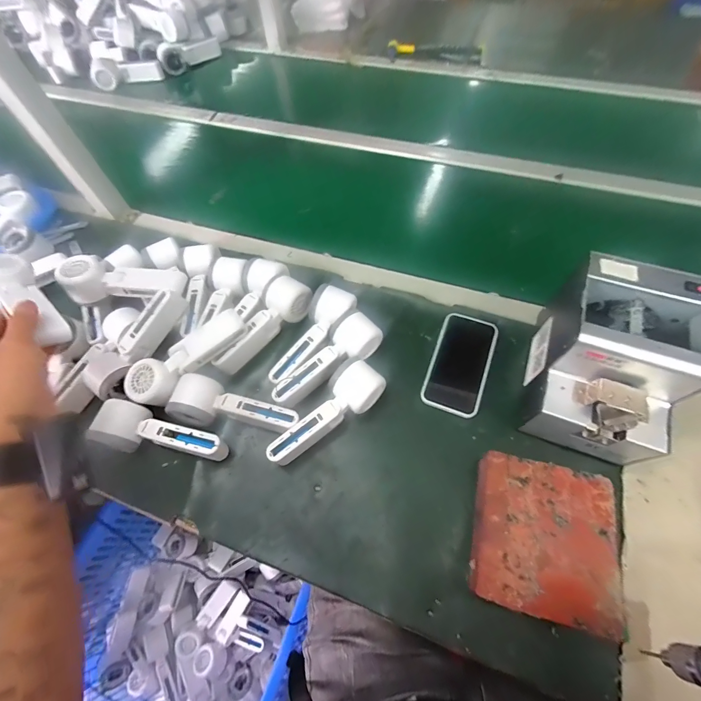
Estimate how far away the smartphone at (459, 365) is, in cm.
48.5
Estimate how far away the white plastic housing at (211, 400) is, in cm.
45.3
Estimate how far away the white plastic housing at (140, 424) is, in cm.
44.1
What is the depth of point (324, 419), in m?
0.418
